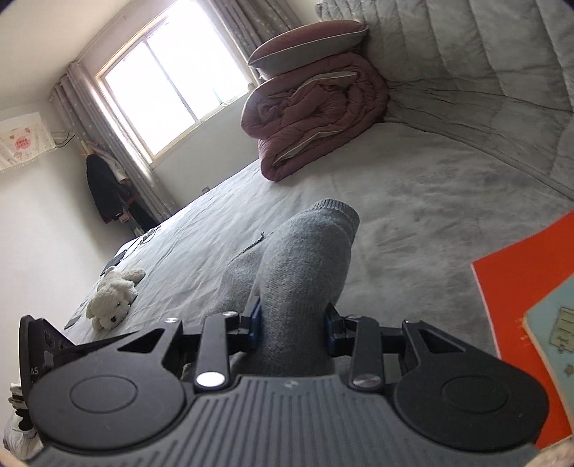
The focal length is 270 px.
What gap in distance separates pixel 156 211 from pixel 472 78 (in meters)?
2.919

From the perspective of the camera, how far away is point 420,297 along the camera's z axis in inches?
9.38

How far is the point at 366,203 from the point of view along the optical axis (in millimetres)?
436

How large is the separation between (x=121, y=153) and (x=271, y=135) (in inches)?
90.45

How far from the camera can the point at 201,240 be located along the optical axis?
2.734 ft

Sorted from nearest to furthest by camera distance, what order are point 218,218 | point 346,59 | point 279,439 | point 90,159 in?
point 279,439 → point 346,59 → point 218,218 → point 90,159

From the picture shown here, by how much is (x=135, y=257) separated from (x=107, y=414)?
1510 mm

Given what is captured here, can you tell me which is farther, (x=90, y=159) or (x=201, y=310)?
(x=90, y=159)

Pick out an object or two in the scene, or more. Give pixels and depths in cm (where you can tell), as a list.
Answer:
- folded dusty-pink quilt (316,119): 81.5 cm
- pillow (309,41): 66.6 cm
- white plush dog (113,300): 65.6 cm
- bright window (172,79)
- pale hanging cloth (23,140)

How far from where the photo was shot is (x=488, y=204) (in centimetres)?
25.8

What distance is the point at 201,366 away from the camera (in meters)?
0.062

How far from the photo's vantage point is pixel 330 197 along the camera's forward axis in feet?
1.759

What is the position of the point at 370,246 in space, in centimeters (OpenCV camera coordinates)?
(10.9, 1.1, 34.8)

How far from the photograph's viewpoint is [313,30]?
2.158 ft

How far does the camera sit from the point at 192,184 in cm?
266.4

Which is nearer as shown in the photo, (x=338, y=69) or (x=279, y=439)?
(x=279, y=439)

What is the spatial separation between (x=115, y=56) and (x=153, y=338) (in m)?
3.283

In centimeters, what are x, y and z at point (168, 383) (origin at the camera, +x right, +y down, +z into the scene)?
(-2.8, 3.4, 5.2)
